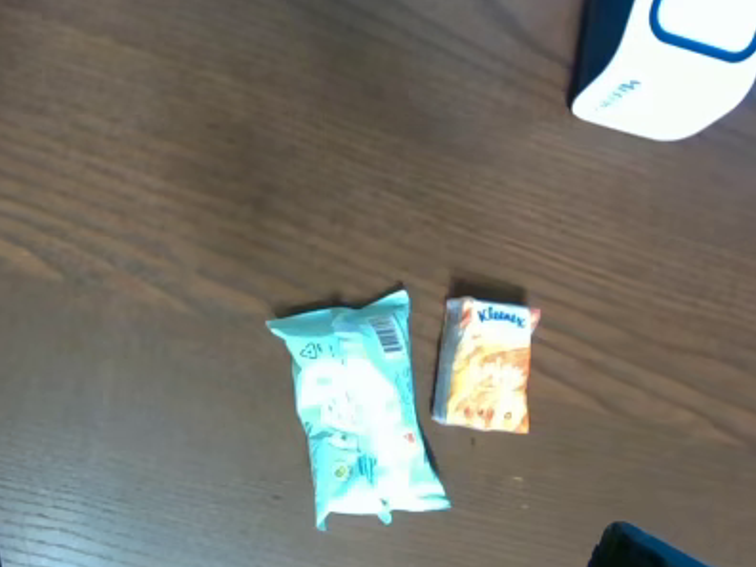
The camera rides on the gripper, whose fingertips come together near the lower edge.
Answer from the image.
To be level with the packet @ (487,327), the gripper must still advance 24.5cm.
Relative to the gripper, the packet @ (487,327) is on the right.
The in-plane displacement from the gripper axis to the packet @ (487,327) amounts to 11.0cm right and 7.6cm down.
